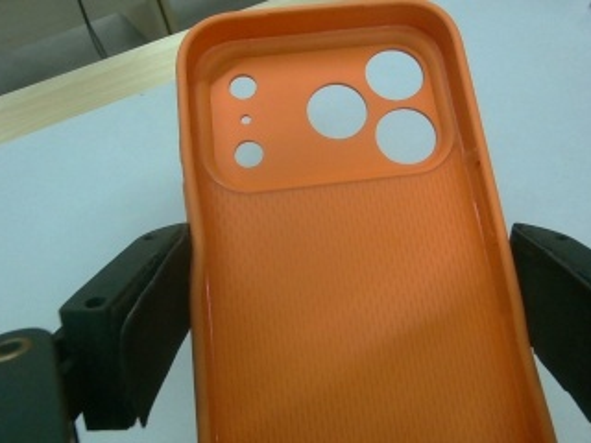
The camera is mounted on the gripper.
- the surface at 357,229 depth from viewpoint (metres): 0.093
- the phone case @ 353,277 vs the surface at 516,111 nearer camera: phone case @ 353,277
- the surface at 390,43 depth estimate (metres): 0.102
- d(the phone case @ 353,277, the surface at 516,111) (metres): 0.224
